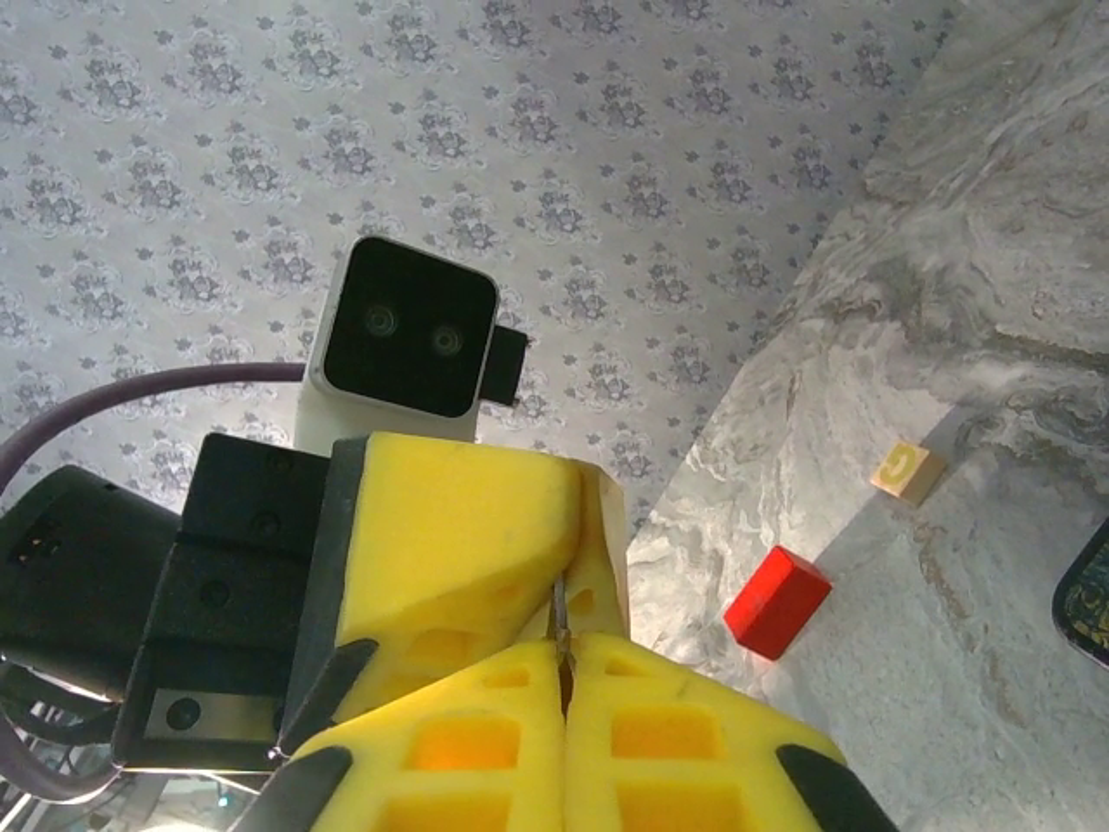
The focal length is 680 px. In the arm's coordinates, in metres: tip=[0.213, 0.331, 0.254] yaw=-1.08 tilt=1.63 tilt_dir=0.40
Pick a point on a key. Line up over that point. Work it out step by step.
Key: pixel (560, 607)
Going straight down, the gripper lands at: (564, 673)
Error right in the image ≈ 0.005 m
Error up in the image ≈ 0.007 m
Image right, in the arm's axes = (cos(yaw), sin(yaw)) = (cos(-1.08), sin(-1.08)) = (0.471, -0.882)
Image up, in the arm's axes = (-sin(yaw), cos(yaw)) = (0.882, 0.471)
Move = error right × image right + error up × image up = 0.005 × (0.471, -0.882) + 0.007 × (0.882, 0.471) = (0.009, -0.001) m
Goal = tip + move = (0.213, 0.331) + (0.009, -0.001) = (0.222, 0.330) m
Distance to move = √(0.009² + (-0.001)²) = 0.009 m
Lined up before moving (within 0.02 m)? 0.009 < 0.02, so yes
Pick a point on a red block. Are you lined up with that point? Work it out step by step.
Red block: pixel (775, 602)
Going straight down, the gripper lands at: (564, 673)
Error right in the image ≈ -0.072 m (as if seen from straight overhead; perspective puts the point's pixel right of the landing spot)
Error up in the image ≈ 0.263 m
Image right, in the arm's axes = (cos(yaw), sin(yaw)) = (cos(-1.08), sin(-1.08)) = (0.471, -0.882)
Image up, in the arm's axes = (-sin(yaw), cos(yaw)) = (0.882, 0.471)
Move = error right × image right + error up × image up = -0.072 × (0.471, -0.882) + 0.263 × (0.882, 0.471) = (0.198, 0.187) m
Goal = tip + move = (0.213, 0.331) + (0.198, 0.187) = (0.411, 0.518) m
Distance to move = √(0.198² + 0.187²) = 0.272 m
Lined up (within 0.02 m)? 0.272 ≥ 0.02, so no
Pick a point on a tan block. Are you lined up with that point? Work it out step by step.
Tan block: pixel (901, 468)
Going straight down, the gripper lands at: (564, 673)
Error right in the image ≈ 0.032 m
Error up in the image ≈ 0.270 m
Image right, in the arm's axes = (cos(yaw), sin(yaw)) = (cos(-1.08), sin(-1.08)) = (0.471, -0.882)
Image up, in the arm's axes = (-sin(yaw), cos(yaw)) = (0.882, 0.471)
Move = error right × image right + error up × image up = 0.032 × (0.471, -0.882) + 0.270 × (0.882, 0.471) = (0.253, 0.099) m
Goal = tip + move = (0.213, 0.331) + (0.253, 0.099) = (0.466, 0.430) m
Distance to move = √(0.253² + 0.099²) = 0.272 m
Lined up (within 0.02 m)? 0.272 ≥ 0.02, so no
